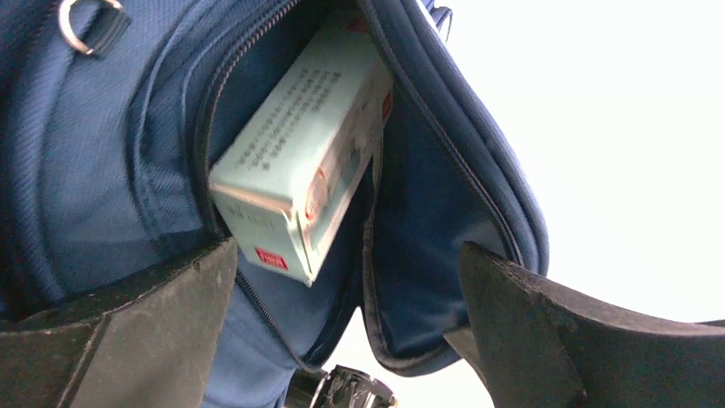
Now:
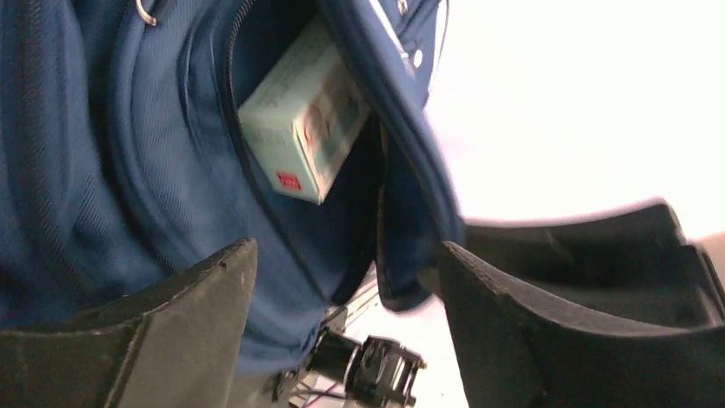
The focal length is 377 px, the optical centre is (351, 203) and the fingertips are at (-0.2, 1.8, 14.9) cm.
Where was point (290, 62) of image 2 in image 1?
[283, 102]
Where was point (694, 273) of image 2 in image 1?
out of view
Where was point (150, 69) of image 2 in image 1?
[80, 113]
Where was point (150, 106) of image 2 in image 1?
[76, 166]
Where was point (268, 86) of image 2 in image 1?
[253, 137]
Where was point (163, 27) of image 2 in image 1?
[106, 56]
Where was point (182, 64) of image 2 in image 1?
[132, 110]
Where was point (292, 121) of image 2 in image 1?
[291, 199]
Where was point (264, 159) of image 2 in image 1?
[239, 231]
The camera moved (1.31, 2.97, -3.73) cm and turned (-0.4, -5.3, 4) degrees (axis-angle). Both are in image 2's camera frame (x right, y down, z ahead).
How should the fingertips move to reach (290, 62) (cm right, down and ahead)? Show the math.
In image 1: (283, 102)
Lens distortion: small
Without the rotation = (283, 102) rotated by (0.4, 5.3, -4) degrees = (312, 104)
Parallax in y = 104 - 62 = 42 px
Pixels from centre = 104 - 203 = -99 px
Depth = (focal length * move down - pixels from centre * move ahead) / parallax = (377 * 2.97 - (-99) * (-3.73)) / 42 = (1119.69 - 369.27) / 42 = 750.42 / 42 = 17.9 cm
Right of the camera = (x - centre x) * depth / focal length = (290 - 351) * 17.9 / 377 = -2.9 cm
Down from the camera = (y - centre y) * depth / focal length = (62 - 203) * 17.9 / 377 = -6.7 cm
From the fingertips = (right, down, depth) - fingertips = (-2.9, -6.7, 17.9) - (-0.2, 1.8, 14.9) = (-2.7, -8.5, 3.0) cm
Between the fingers? no
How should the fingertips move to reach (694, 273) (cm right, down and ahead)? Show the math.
In image 1: out of view, so can't triangulate
Depth ≈ 16.5 cm
Right of the camera ≈ 15.3 cm
Down from the camera ≈ 3.1 cm
From the fingertips = (right, down, depth) - fingertips = (15.3, 3.1, 16.5) - (-0.2, 1.8, 14.9) = (15.5, 1.3, 1.6) cm
Between the fingers? no
